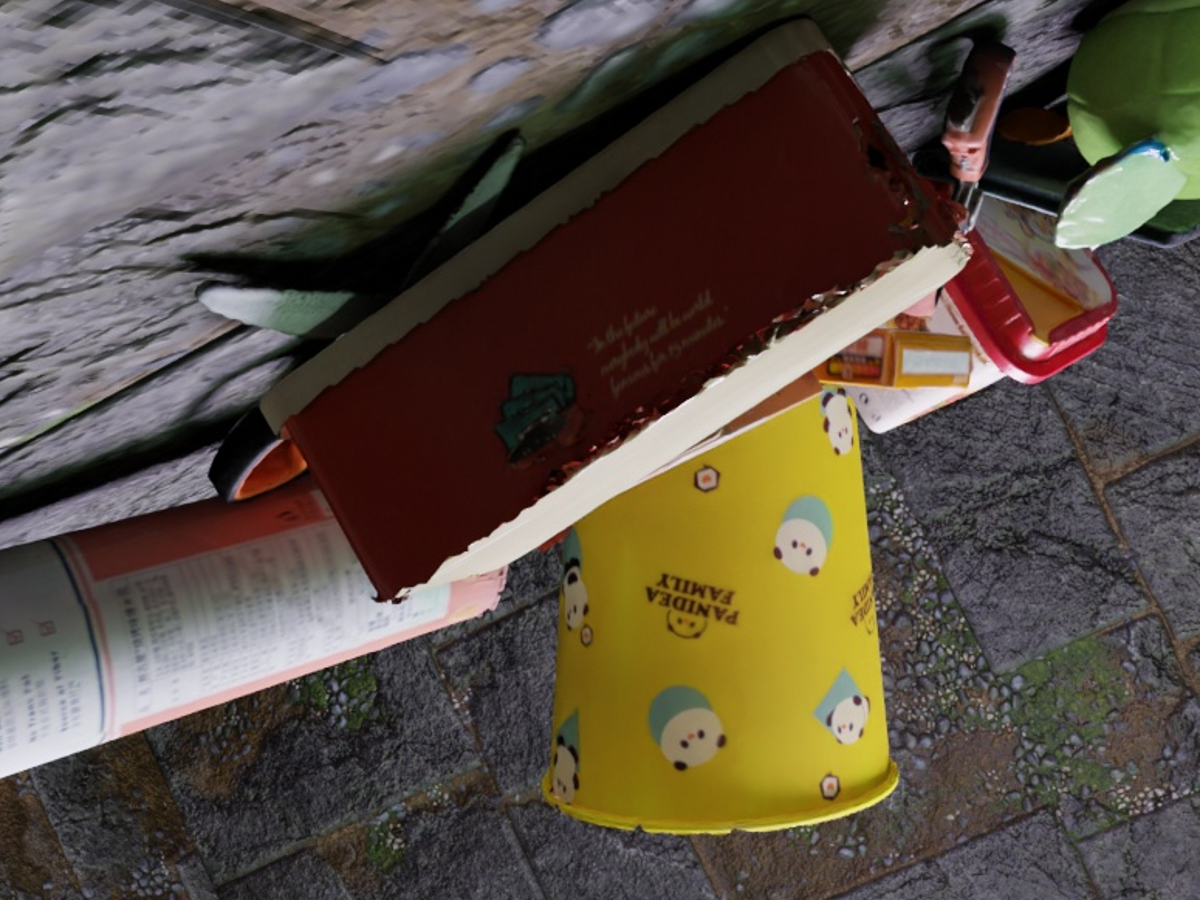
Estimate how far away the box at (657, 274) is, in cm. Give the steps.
Edges: (329, 504), (892, 134)
True span ≈ 17.4 cm
Apparent span = √((892 - 329)² + (504 - 134)²) = 674 px
Focal length ≈ 1420 px
Distance = focal length · true span / apparent span = 1420 · 17.4 / 674 = 36.7 cm
